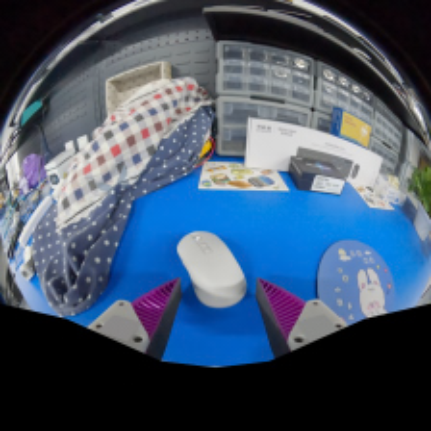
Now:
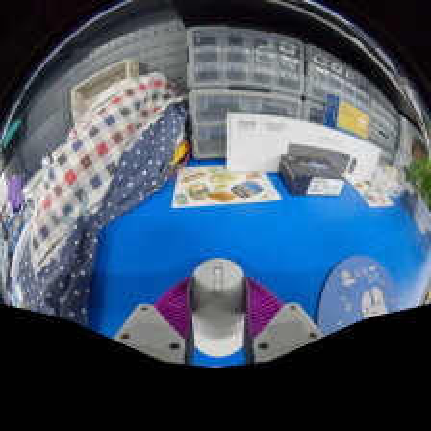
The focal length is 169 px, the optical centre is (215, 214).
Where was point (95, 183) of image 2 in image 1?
[135, 160]
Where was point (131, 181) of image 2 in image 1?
[166, 164]
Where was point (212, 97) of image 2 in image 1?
[236, 103]
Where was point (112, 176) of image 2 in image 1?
[151, 156]
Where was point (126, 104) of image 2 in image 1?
[165, 101]
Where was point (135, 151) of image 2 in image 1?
[172, 139]
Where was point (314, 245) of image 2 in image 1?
[314, 226]
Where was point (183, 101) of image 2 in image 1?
[212, 104]
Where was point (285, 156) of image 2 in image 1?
[294, 158]
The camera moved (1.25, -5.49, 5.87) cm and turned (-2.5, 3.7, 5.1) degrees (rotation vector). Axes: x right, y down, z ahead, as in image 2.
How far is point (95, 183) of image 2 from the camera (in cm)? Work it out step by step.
Same point in image 1: (135, 160)
Lens distortion: too large to triangulate
Depth by eye ≈ 22.4 cm
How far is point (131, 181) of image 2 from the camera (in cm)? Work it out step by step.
Same point in image 1: (166, 164)
Lens distortion: too large to triangulate
Depth by eye ≈ 27.9 cm
